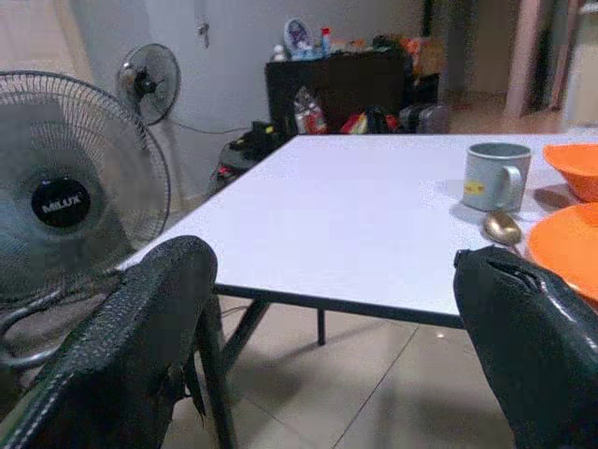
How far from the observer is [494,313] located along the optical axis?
0.080m

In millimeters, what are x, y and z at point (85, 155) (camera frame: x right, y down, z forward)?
(-409, -132, 714)

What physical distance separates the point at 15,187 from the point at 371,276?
0.641 m

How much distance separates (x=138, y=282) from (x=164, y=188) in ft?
2.640

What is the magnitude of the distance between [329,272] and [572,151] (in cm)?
43.8

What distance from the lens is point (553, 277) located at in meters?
0.073

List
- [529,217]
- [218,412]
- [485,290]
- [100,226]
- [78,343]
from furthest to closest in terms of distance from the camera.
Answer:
[100,226] → [218,412] → [529,217] → [485,290] → [78,343]

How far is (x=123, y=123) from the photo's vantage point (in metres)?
0.761

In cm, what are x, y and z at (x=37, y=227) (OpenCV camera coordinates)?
(-47.9, 0.4, 68.5)

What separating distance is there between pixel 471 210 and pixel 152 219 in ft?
2.037

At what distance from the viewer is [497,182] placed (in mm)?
474

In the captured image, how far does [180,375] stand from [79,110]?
30.80 inches

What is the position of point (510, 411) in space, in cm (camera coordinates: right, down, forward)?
(4.2, 3.7, 7.5)

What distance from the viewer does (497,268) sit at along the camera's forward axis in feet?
0.274

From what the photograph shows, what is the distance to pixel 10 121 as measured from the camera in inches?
25.76

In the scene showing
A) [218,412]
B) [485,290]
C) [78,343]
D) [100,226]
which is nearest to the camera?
[78,343]

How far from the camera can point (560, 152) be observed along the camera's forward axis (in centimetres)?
56.9

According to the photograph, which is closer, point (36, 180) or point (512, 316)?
point (512, 316)

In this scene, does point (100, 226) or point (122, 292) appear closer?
point (122, 292)

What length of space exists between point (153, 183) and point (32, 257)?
260 millimetres

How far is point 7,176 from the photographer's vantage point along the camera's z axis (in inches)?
25.75

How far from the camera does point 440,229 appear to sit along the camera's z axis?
1.580 feet
